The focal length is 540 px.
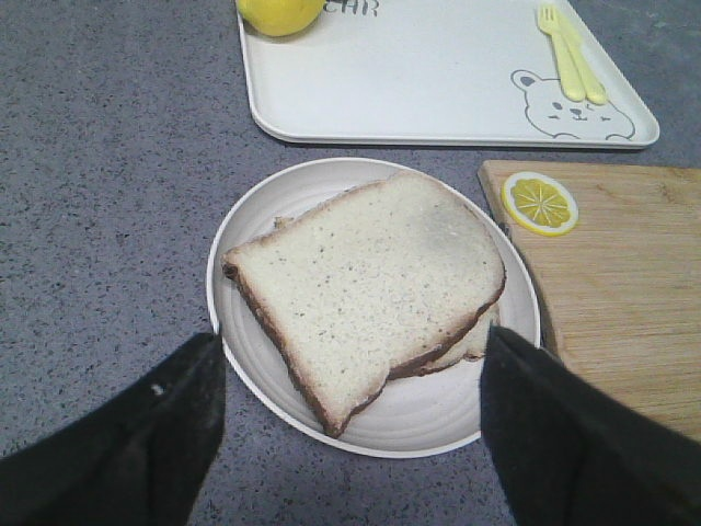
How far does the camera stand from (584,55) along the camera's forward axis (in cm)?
56.9

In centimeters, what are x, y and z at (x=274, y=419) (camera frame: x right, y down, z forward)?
(-4.1, 9.5, 28.4)

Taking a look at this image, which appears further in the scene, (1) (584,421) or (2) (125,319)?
(2) (125,319)

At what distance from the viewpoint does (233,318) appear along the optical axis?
11.83 inches

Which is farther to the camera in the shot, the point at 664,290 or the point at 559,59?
the point at 559,59

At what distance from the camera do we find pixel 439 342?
0.905 ft

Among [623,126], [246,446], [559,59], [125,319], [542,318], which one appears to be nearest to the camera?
[246,446]

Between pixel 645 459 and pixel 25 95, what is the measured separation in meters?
0.42

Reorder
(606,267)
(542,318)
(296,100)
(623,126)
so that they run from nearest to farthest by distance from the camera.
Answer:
(542,318) → (606,267) → (296,100) → (623,126)

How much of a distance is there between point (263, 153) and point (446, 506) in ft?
0.84

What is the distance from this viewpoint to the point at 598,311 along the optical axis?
354 millimetres

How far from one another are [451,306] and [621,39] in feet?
1.64

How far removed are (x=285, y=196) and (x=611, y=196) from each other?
0.26 meters

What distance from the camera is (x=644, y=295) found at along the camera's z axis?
1.225 feet

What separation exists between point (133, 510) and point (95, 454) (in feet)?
0.04

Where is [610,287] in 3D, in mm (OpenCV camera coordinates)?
(177, 33, 370)

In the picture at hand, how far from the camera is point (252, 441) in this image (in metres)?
0.27

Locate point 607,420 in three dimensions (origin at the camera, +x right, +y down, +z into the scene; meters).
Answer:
(0.036, 0.026, 0.077)

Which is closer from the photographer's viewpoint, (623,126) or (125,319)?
(125,319)

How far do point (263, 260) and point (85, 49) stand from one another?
0.834 feet

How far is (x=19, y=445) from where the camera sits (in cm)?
24.9

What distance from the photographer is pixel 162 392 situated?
0.08 m

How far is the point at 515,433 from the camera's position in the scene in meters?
0.10
